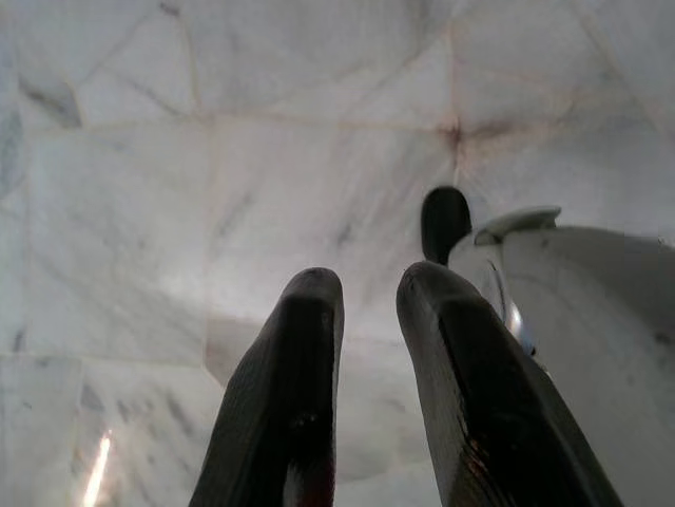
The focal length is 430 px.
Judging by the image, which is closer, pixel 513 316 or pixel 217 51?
pixel 513 316

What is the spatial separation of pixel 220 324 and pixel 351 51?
0.470 metres

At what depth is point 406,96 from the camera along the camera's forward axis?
626 mm

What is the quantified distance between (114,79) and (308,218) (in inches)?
14.75

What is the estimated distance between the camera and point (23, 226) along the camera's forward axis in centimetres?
72.8

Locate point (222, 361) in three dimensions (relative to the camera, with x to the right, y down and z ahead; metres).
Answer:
(-0.198, 0.184, 0.711)

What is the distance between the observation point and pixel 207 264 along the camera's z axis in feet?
2.277

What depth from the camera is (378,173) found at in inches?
25.34

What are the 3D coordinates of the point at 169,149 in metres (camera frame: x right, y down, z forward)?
(-0.270, -0.159, 0.673)

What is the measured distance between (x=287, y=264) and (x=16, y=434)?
2.065ft

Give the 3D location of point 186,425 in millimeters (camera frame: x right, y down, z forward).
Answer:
(-268, 301, 737)

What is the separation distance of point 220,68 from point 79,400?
62.9cm

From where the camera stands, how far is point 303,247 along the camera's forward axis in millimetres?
670

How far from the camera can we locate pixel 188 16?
2.108 feet

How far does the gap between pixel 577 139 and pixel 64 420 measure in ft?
3.227

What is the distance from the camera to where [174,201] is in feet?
2.245

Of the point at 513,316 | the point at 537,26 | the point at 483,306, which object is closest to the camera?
the point at 483,306

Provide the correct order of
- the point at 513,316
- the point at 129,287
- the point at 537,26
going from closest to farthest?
the point at 513,316 → the point at 537,26 → the point at 129,287

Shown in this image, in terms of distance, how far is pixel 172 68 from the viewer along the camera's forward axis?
65.5cm

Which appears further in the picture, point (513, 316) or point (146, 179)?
point (146, 179)

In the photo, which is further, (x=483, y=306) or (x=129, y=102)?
(x=129, y=102)

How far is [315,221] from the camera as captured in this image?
663 millimetres

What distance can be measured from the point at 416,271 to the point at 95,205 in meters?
0.740
